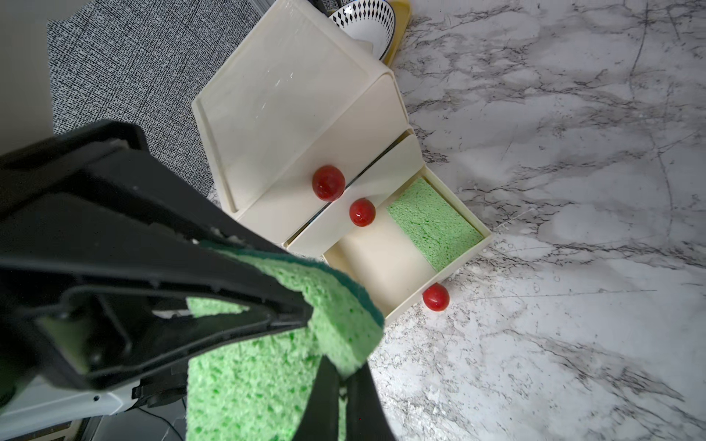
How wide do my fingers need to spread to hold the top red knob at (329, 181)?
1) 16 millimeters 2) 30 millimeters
2) 30 millimeters

